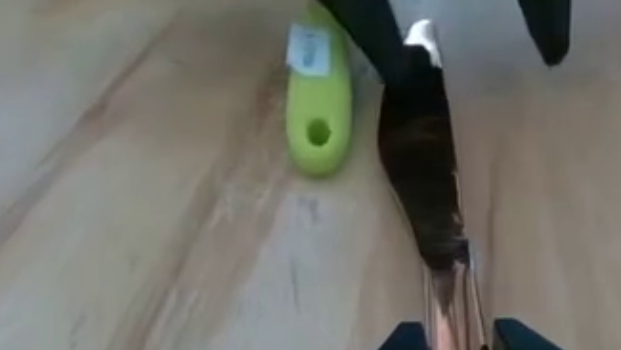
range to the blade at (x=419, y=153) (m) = 0.15
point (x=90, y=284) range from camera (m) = 0.13
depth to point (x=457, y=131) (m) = 0.16
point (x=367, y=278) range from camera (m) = 0.12
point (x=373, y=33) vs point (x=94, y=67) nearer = point (x=373, y=33)
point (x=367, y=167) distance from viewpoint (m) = 0.15
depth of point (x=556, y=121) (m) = 0.16
